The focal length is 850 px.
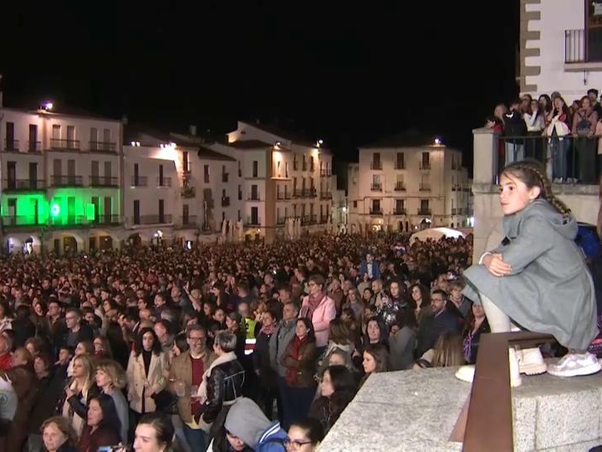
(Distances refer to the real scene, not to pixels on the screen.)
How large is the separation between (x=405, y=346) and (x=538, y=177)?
179 inches

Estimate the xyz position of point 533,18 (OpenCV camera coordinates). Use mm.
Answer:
(3904, -3482, 14231)

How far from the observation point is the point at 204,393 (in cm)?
692

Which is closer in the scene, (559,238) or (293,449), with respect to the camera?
(559,238)

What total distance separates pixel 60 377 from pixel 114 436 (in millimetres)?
1916

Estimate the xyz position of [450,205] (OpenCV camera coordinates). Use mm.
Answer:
(13102, -1798, 74274)

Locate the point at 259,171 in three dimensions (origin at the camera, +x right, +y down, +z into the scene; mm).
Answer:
(-3291, -4355, 67323)

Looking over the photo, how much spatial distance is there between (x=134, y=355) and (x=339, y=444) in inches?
206

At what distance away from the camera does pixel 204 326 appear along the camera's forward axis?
8284mm

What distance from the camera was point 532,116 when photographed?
12.7 meters

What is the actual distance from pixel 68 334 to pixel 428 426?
703cm

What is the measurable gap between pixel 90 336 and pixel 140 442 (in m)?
4.48

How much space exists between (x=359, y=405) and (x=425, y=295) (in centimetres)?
684

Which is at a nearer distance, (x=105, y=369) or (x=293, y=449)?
(x=293, y=449)

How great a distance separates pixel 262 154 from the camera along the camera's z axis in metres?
67.3

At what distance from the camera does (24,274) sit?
63.1 feet

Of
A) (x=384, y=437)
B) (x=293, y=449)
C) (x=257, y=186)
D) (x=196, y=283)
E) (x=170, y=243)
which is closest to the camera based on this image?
(x=384, y=437)

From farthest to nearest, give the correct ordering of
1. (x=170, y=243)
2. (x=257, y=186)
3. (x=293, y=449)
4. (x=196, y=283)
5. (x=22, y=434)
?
(x=257, y=186)
(x=170, y=243)
(x=196, y=283)
(x=22, y=434)
(x=293, y=449)

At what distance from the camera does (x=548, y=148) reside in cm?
1250

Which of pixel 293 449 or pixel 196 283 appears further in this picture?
pixel 196 283

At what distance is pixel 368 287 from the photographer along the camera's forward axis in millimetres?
12107

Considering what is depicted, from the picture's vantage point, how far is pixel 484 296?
3972 millimetres

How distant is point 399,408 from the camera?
149 inches
